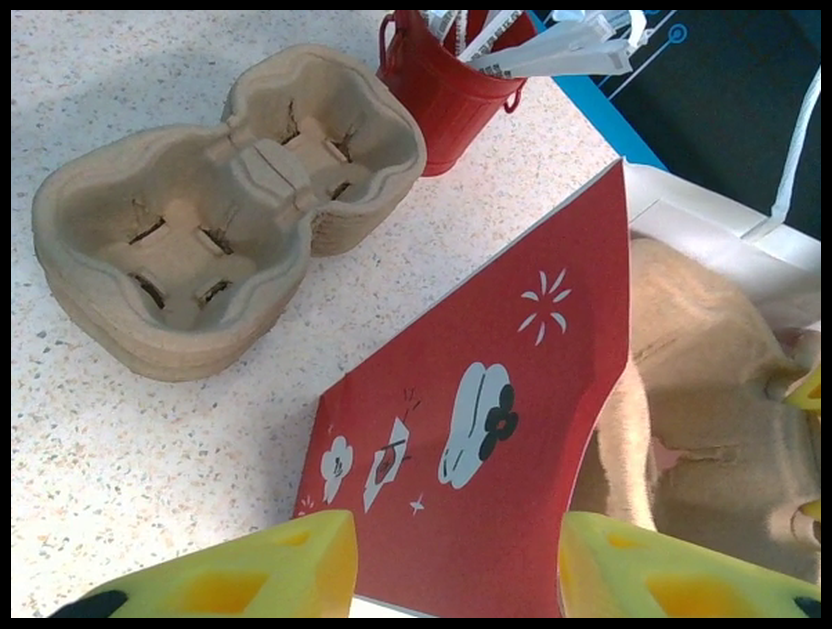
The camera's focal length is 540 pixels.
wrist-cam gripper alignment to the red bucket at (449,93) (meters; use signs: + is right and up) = [-0.007, 0.058]
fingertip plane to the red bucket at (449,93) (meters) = 0.323
